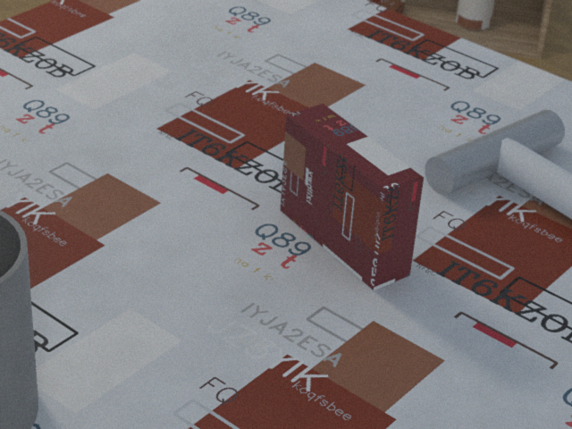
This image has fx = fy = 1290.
From where the picture was taken, the point at <126, 109> is about 36.4 inches away.
Of the point at <122, 26> and the point at <534, 386>, the one nearer the lens is the point at <534, 386>.
Measured from the camera, the box at pixel <350, 195> is 29.8 inches away.
The hammer at pixel <535, 176> sits 33.3 inches from the camera.
From where the picture was taken, the point at <33, 352> is about 25.4 inches away.
